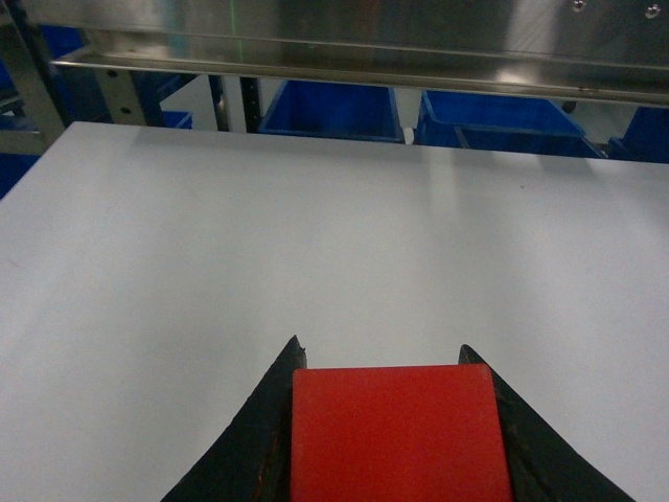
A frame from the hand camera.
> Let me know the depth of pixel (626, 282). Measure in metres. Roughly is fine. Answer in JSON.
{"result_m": 0.35}
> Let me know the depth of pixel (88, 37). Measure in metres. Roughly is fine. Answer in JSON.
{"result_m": 0.39}
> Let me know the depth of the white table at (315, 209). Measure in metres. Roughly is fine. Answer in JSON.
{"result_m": 0.38}
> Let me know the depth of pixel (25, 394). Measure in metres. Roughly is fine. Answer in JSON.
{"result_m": 0.26}
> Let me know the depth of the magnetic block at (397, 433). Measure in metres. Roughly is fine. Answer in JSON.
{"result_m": 0.07}
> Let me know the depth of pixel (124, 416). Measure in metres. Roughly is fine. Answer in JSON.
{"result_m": 0.25}
